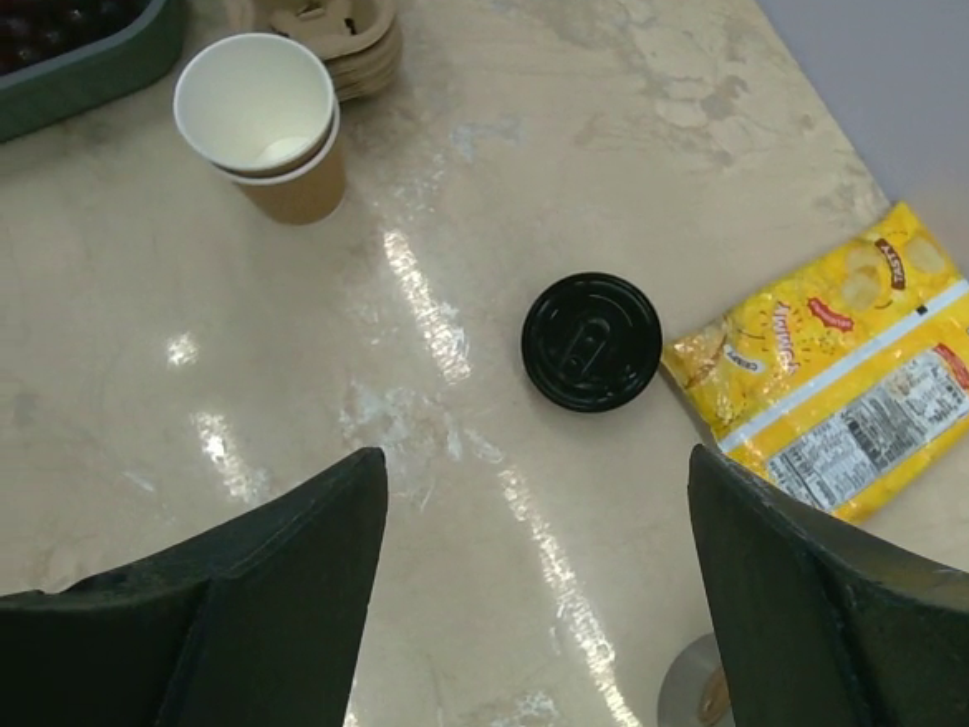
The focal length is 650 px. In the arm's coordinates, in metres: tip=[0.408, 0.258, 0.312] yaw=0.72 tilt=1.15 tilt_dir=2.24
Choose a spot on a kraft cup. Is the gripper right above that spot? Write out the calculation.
Kraft cup: pixel (255, 95)
Going straight down, the gripper lands at: (492, 526)
Error right in the image ≈ -0.161 m
Error up in the image ≈ 0.266 m
Image right, in the arm's axes = (cos(yaw), sin(yaw)) = (cos(0.72), sin(0.72)) = (0.752, 0.659)
Image up, in the arm's axes = (-sin(yaw), cos(yaw)) = (-0.659, 0.752)
Move = error right × image right + error up × image up = -0.161 × (0.752, 0.659) + 0.266 × (-0.659, 0.752) = (-0.296, 0.094) m
Target = tip + move = (0.408, 0.258) + (-0.296, 0.094) = (0.112, 0.352) m
Length of the move = √((-0.296)² + 0.094²) = 0.311 m
Lined up (within 0.02 m)? 0.311 ≥ 0.02, so no
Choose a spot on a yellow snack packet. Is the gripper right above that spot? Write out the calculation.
Yellow snack packet: pixel (845, 376)
Going straight down, the gripper lands at: (492, 526)
Error right in the image ≈ 0.238 m
Error up in the image ≈ 0.100 m
Image right, in the arm's axes = (cos(yaw), sin(yaw)) = (cos(0.72), sin(0.72)) = (0.752, 0.659)
Image up, in the arm's axes = (-sin(yaw), cos(yaw)) = (-0.659, 0.752)
Move = error right × image right + error up × image up = 0.238 × (0.752, 0.659) + 0.100 × (-0.659, 0.752) = (0.113, 0.232) m
Target = tip + move = (0.408, 0.258) + (0.113, 0.232) = (0.521, 0.490) m
Length of the move = √(0.113² + 0.232²) = 0.258 m
Lined up (within 0.02 m)? 0.258 ≥ 0.02, so no
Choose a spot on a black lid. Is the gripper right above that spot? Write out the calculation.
Black lid: pixel (590, 330)
Going straight down, the gripper lands at: (492, 526)
Error right in the image ≈ 0.060 m
Error up in the image ≈ 0.124 m
Image right, in the arm's axes = (cos(yaw), sin(yaw)) = (cos(0.72), sin(0.72)) = (0.752, 0.659)
Image up, in the arm's axes = (-sin(yaw), cos(yaw)) = (-0.659, 0.752)
Move = error right × image right + error up × image up = 0.060 × (0.752, 0.659) + 0.124 × (-0.659, 0.752) = (-0.037, 0.133) m
Target = tip + move = (0.408, 0.258) + (-0.037, 0.133) = (0.371, 0.391) m
Length of the move = √((-0.037)² + 0.133²) = 0.138 m
Lined up (within 0.02 m)? 0.138 ≥ 0.02, so no
